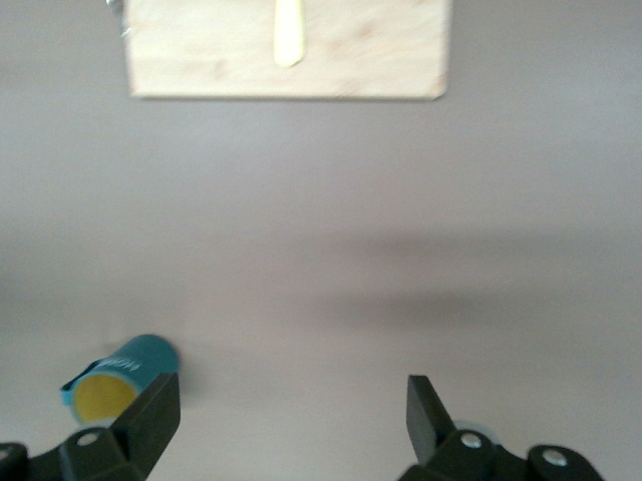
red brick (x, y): Not in frame.
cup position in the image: <116, 376>
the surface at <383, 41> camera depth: 39.6 cm.
